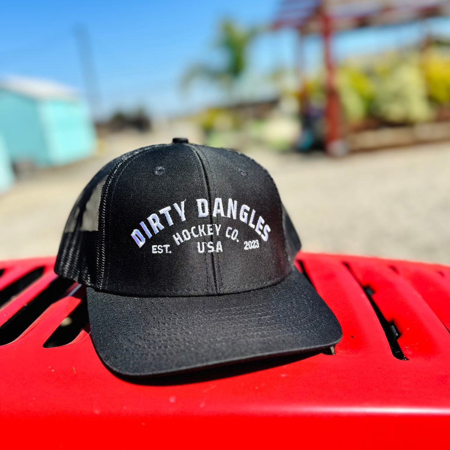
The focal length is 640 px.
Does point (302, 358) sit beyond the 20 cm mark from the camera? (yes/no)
yes

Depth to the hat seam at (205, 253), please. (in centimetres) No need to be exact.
50 cm

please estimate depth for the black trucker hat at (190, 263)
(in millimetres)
495 mm

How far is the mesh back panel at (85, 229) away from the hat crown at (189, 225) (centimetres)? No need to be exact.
9 cm

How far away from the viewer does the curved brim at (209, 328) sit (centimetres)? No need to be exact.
45 cm

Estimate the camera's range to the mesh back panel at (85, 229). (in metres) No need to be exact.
0.52 m

